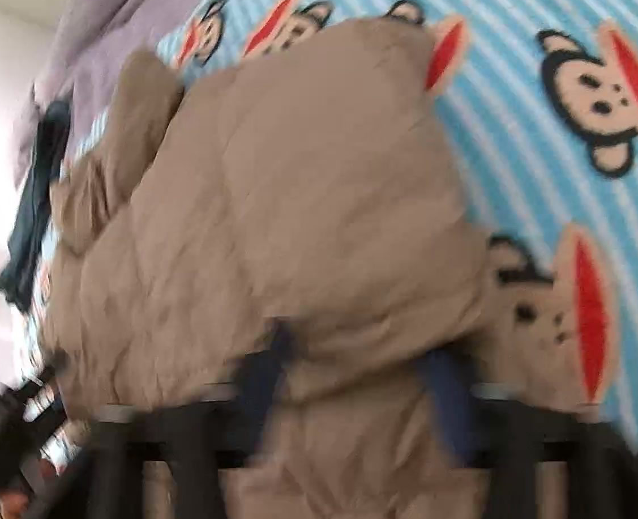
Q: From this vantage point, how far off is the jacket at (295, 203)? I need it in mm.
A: Approx. 133 millimeters
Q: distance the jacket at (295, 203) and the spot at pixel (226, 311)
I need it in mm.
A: Approx. 59 millimeters
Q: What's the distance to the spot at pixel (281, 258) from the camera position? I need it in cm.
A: Approx. 13.2 centimeters
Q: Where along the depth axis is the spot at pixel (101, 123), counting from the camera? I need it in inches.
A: Approx. 15.5 inches
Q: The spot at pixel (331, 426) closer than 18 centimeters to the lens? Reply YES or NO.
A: YES
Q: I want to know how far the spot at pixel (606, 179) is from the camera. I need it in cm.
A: Approx. 10.6 centimeters
